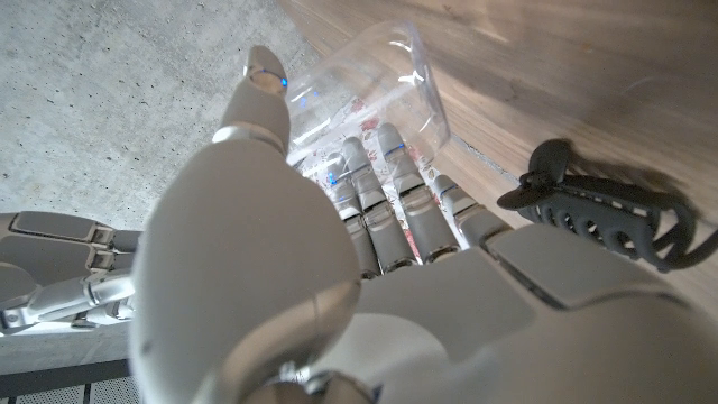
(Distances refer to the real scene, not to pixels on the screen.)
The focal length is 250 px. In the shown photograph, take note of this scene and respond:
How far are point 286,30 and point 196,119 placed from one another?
34.1 centimetres

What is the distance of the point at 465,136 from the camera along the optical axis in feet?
0.890

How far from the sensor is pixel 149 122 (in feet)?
2.183

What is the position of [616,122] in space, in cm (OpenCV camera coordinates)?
(11.4, -3.4, 10.8)

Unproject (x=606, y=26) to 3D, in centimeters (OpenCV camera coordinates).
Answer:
(8.5, -5.6, 8.4)

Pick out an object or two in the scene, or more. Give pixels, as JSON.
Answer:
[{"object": "clear bottle", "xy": [370, 83]}]

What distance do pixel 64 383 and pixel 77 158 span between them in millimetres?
996

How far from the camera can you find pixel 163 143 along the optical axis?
0.711 m

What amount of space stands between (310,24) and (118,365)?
1584 mm

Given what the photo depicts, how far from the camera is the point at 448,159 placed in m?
0.416

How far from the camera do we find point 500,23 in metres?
0.118

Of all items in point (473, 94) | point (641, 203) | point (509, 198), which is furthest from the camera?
point (473, 94)

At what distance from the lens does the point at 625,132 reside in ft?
0.356

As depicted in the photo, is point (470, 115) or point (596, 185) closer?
point (596, 185)

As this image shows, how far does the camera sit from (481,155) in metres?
0.271

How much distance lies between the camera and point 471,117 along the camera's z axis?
22.0 cm

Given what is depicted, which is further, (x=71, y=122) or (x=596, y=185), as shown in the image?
(x=71, y=122)

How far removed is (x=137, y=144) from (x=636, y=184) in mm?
934
